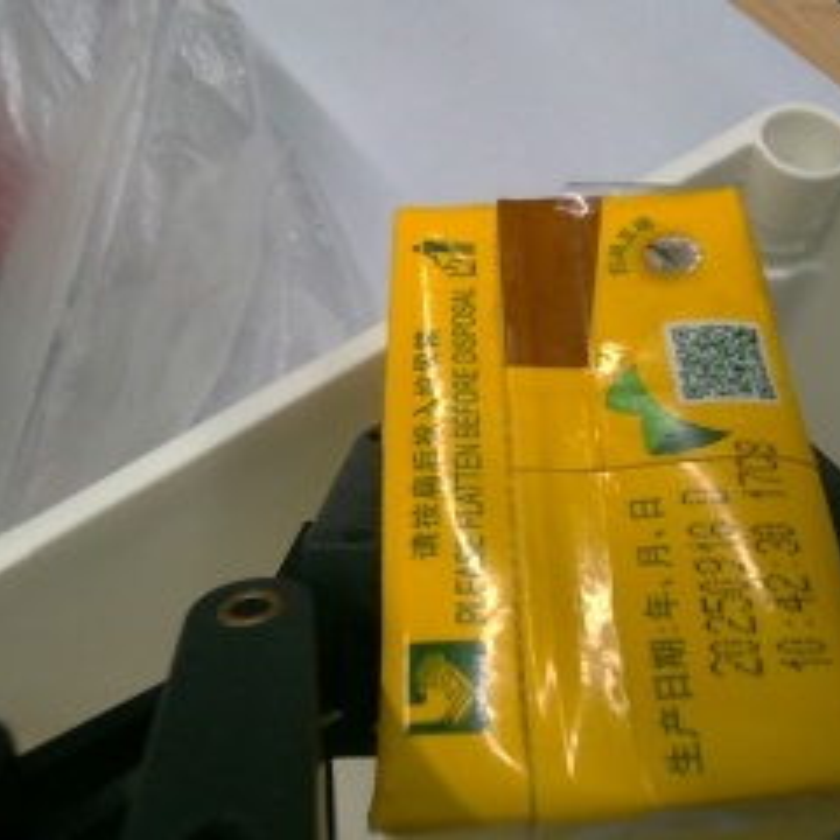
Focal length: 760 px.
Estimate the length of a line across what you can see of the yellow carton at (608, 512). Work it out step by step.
Real span ≈ 4.3 cm
Endpoints: (386, 512), (827, 512)
Span in pixels = 827 - 386 = 441 px
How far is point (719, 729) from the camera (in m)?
0.06
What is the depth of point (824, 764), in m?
0.06
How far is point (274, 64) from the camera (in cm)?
26.2
